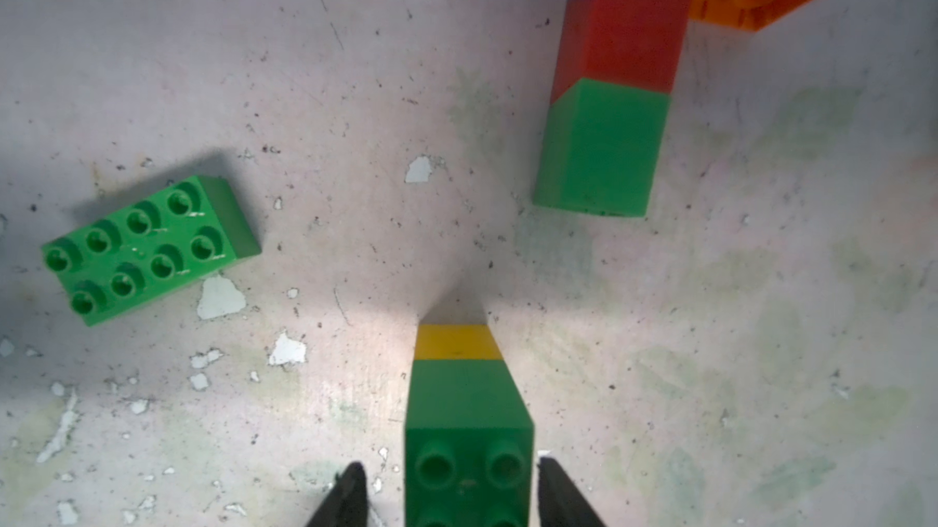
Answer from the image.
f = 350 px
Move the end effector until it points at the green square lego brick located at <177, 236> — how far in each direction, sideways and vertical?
left by 4.0 in and up by 1.6 in

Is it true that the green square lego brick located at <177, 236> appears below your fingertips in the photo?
no

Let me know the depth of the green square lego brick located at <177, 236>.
5.2 in

